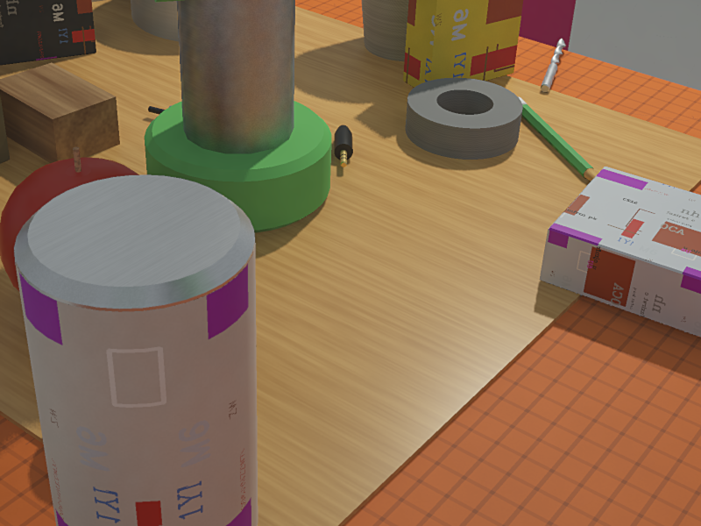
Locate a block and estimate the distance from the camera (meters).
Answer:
[58, 113], 0.566 meters

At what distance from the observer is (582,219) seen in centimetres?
49.9

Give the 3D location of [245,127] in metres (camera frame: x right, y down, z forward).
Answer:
(-0.049, -0.063, 0.517)

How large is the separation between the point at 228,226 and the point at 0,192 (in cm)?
28.5

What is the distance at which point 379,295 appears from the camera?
0.493 m

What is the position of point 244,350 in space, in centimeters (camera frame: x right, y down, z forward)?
(-3.0, 2.5, 31.6)

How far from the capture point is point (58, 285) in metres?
0.285

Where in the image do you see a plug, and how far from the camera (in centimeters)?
[343, 145], 59.1 centimeters

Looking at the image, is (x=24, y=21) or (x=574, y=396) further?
(x=24, y=21)

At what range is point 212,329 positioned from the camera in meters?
0.297

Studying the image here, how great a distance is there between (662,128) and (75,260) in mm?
441

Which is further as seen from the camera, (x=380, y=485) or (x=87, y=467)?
(x=380, y=485)

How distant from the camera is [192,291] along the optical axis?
0.287 meters

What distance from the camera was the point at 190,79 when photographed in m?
0.513

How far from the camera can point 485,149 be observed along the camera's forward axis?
1.971 ft

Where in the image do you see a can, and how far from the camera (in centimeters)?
(144, 352), 29.0 centimeters

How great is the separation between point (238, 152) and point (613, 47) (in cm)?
234.0

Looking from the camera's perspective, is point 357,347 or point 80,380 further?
point 357,347

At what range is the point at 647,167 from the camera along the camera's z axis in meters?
0.604

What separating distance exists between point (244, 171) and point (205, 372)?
222 mm
